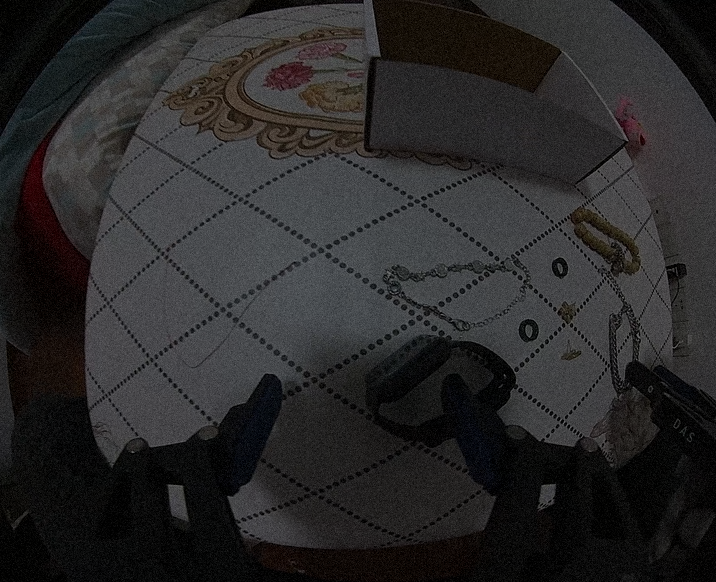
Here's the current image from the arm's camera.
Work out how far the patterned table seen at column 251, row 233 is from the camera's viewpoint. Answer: 14.3cm
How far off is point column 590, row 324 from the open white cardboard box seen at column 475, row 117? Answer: 15.7cm
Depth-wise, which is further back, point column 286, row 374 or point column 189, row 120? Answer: Point column 189, row 120
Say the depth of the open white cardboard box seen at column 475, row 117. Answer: 11.9cm
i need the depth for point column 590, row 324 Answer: 14.3cm
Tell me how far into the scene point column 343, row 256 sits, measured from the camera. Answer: 14.3cm
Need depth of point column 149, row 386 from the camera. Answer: 12.8cm
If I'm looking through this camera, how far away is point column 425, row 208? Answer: 14.9cm
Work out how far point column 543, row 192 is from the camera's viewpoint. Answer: 15.6cm
